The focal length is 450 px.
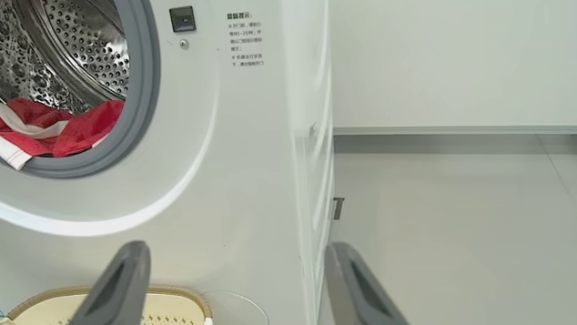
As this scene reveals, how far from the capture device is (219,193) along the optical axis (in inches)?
15.89

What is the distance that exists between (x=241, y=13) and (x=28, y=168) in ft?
0.915

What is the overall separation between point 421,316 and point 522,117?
1.524ft

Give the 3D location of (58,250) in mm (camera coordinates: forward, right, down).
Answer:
(470, -259, 98)

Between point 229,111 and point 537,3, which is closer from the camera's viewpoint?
point 229,111

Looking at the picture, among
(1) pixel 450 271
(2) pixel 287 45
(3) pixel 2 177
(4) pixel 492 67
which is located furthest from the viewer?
(4) pixel 492 67

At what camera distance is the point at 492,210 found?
74.7 centimetres

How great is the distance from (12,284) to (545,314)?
0.655 metres

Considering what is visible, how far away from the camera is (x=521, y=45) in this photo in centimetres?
81.2

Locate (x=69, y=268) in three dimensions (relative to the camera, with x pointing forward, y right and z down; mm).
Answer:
(484, -254, 122)

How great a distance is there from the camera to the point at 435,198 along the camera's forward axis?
78.7 centimetres

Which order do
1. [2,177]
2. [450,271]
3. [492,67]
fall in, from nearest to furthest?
[2,177], [450,271], [492,67]

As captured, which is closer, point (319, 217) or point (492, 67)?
point (319, 217)

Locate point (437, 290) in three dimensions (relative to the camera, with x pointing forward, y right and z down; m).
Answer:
(0.604, 0.191, 0.167)

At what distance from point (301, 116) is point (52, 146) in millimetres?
268

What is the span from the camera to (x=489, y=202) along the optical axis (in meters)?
0.766

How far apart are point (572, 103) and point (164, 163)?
74.0cm

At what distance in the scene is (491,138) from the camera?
0.949m

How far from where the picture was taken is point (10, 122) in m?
0.442

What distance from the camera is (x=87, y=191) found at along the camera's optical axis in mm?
440

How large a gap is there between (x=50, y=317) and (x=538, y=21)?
0.839 metres

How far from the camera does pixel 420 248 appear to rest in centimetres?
67.7

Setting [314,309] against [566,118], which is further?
[566,118]
